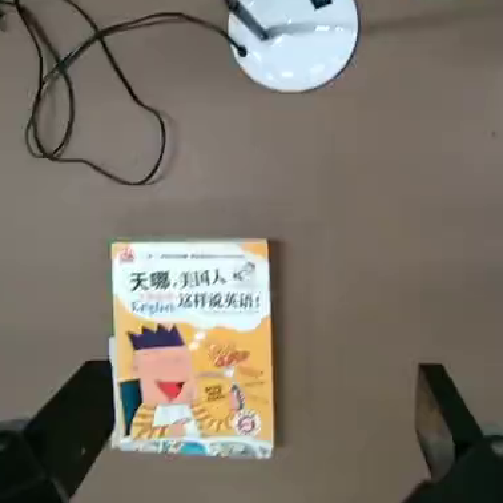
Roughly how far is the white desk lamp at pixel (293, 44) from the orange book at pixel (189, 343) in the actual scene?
about 0.345 meters
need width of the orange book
about 0.183 meters
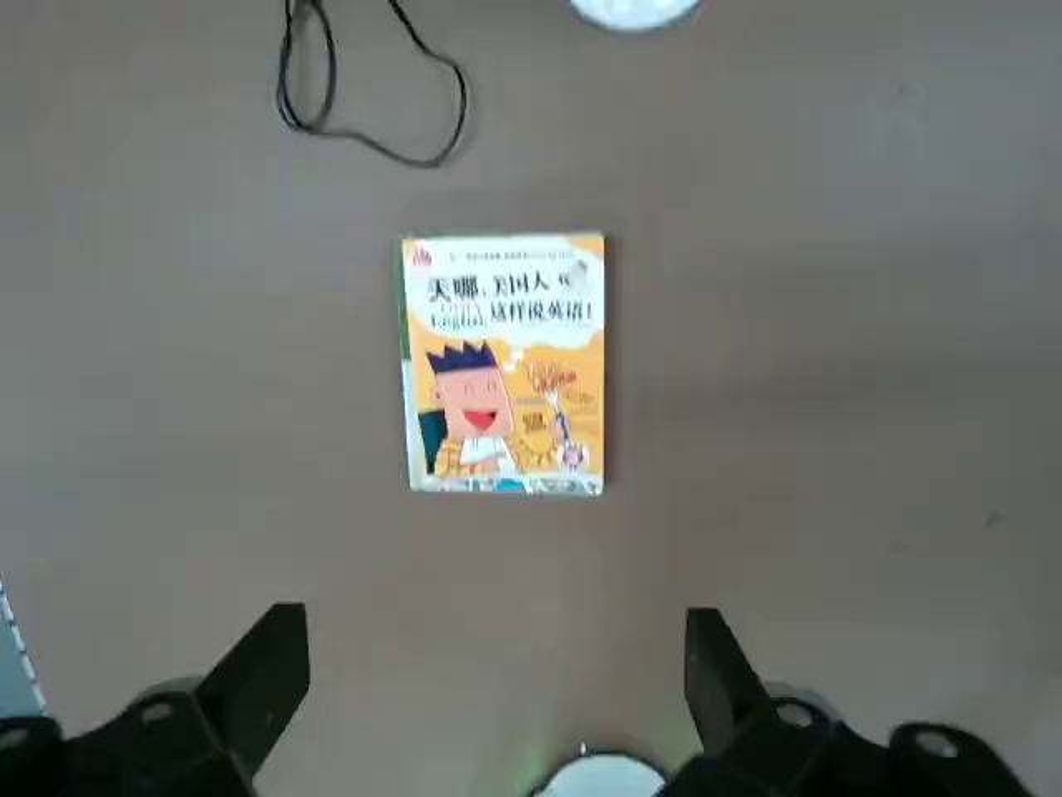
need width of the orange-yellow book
about 0.187 meters
